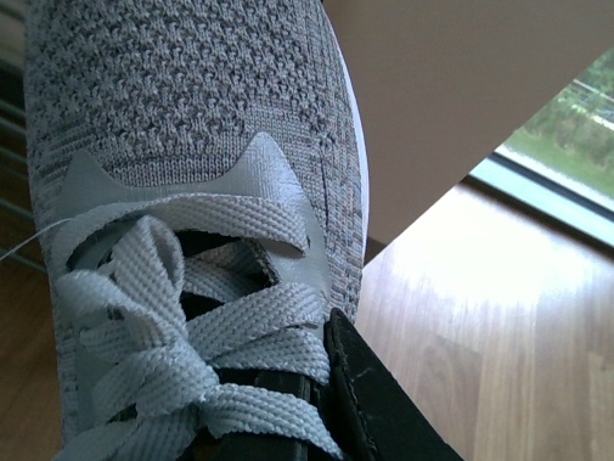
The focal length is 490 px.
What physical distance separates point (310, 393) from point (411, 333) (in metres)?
0.719

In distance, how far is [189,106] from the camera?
0.094m

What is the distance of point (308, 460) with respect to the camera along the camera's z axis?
0.065m

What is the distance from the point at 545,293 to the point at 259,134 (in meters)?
0.909

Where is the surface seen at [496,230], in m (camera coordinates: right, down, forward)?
(0.351, -0.001, 0.919)

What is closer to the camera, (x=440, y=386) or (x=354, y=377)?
(x=354, y=377)

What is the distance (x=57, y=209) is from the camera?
0.317 ft

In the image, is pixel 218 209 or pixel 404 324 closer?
pixel 218 209

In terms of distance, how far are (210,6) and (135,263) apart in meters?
0.062

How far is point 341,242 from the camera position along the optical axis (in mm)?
105

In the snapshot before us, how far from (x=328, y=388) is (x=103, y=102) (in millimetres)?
70

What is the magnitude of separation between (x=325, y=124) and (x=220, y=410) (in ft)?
0.221

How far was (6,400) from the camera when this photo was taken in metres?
0.539

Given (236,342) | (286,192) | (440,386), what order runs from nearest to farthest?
(236,342), (286,192), (440,386)

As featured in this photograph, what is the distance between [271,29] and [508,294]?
2.769ft

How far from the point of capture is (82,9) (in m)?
0.101

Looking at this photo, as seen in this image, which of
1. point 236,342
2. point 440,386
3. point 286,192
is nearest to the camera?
point 236,342

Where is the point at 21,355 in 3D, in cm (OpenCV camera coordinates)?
(-34.4, 15.1, 56.5)

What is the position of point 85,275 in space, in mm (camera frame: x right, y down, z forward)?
(-34, 7, 72)

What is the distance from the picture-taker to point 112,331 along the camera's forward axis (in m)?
0.071

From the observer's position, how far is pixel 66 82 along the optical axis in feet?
0.330

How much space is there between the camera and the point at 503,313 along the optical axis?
2.736 feet

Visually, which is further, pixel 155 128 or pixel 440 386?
pixel 440 386
